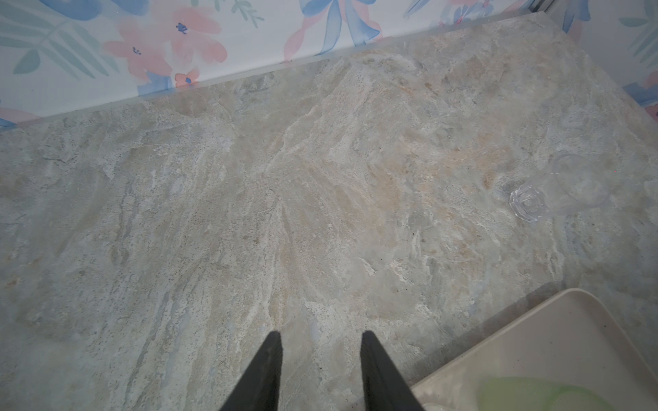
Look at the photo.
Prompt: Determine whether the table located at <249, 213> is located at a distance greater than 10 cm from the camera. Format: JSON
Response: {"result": true}

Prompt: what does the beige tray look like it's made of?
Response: It looks like smooth plastic.

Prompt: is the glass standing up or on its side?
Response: on its side

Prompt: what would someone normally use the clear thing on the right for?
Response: drinking from

